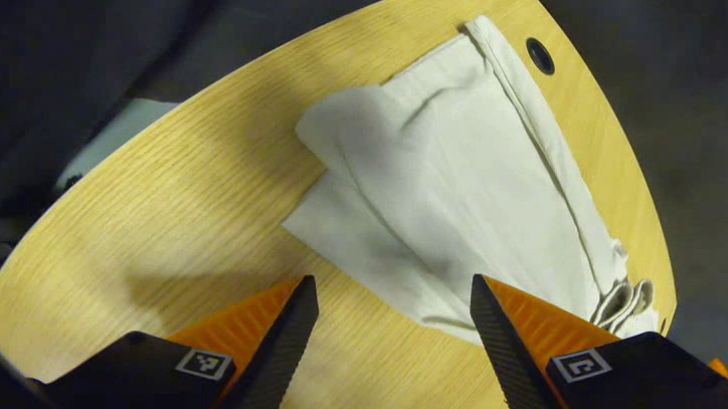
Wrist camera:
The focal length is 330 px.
Prompt: dist the point at (467, 178) to the wooden table located at (173, 234)? Use m. Format: JSON
Response: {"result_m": 0.200}

Prompt: What's the camera's distance to the point at (268, 256)? Use m. Format: JSON
Response: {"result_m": 0.167}

Prompt: does the camera sit more than 0.32 m from the wooden table located at (173, 234)
Format: JSON
Response: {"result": false}

Prompt: From the camera, how far is the point at (467, 178)? Use m. Format: JSON
Response: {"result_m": 0.233}

